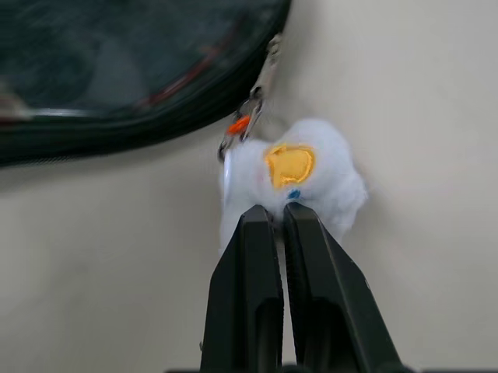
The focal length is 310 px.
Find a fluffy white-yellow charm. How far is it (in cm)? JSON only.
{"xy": [299, 178], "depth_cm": 9.6}
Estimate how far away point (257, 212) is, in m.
0.085
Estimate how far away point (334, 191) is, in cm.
10.2
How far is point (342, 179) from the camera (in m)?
0.104
